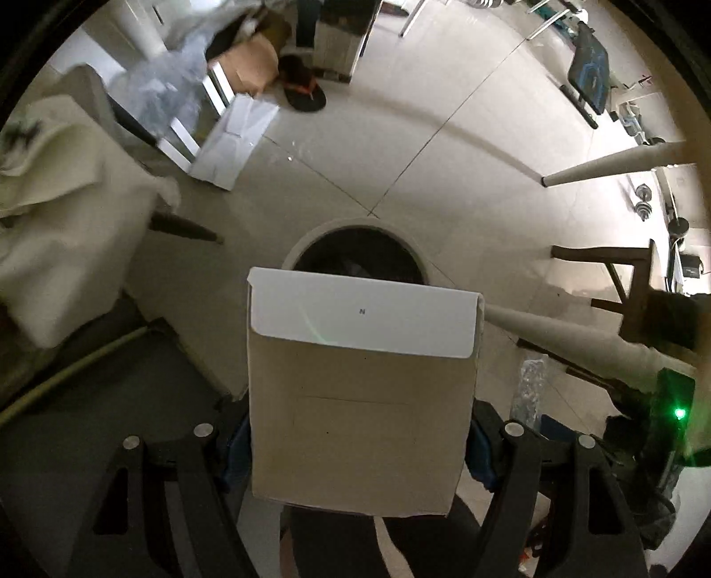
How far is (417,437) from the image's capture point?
3.30 inches

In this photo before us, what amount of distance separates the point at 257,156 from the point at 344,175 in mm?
222

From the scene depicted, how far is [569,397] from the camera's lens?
91.0 cm

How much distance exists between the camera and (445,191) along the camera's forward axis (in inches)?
26.27

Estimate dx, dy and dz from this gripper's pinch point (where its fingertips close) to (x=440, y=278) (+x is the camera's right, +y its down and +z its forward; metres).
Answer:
(0.217, -0.096, 0.562)

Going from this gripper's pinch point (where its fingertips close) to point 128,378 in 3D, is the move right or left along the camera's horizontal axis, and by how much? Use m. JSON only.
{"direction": "left", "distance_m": 0.440}

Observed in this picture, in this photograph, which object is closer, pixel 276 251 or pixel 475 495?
pixel 276 251

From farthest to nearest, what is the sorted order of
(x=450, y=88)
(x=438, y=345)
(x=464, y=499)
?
(x=464, y=499) > (x=450, y=88) > (x=438, y=345)

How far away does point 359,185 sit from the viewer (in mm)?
626

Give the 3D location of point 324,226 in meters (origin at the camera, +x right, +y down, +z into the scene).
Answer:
(-0.048, -0.108, 0.377)

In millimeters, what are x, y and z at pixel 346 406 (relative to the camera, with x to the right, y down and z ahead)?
(-4, 35, 85)

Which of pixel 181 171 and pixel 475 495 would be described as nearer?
pixel 181 171

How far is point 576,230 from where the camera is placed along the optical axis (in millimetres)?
777

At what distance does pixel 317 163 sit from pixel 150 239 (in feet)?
1.561

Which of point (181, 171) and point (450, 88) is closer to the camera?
point (181, 171)

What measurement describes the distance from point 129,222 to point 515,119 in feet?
3.551

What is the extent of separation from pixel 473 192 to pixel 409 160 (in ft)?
0.678

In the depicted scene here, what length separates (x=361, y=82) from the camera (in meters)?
0.587

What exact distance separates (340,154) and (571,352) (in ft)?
2.194

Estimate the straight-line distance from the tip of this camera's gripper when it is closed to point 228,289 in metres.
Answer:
0.567

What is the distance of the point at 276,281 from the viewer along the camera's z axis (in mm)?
75

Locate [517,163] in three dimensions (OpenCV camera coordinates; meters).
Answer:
(0.525, -0.453, 0.699)

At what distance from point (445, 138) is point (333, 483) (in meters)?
0.819

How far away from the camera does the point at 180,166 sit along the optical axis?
48.1 cm

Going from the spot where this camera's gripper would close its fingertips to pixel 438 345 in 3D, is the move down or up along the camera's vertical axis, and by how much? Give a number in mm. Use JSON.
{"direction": "up", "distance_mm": 23}

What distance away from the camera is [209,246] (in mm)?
579

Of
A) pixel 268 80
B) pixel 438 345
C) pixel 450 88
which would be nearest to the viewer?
pixel 438 345
